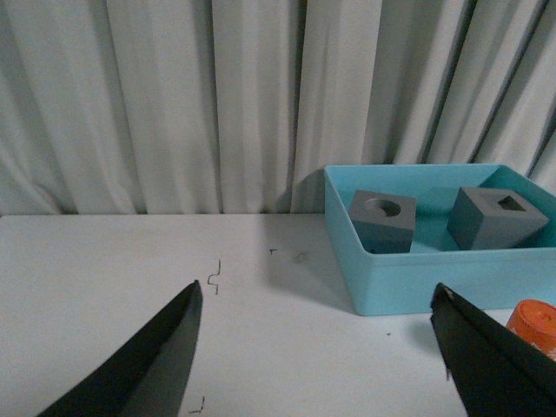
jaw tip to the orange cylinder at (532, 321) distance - 13.1 inches
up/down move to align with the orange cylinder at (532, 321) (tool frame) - 7.2 inches down
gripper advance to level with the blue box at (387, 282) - 8.7 inches
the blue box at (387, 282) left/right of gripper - right
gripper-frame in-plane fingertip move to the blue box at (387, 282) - 4.5 inches right and 7.6 inches down
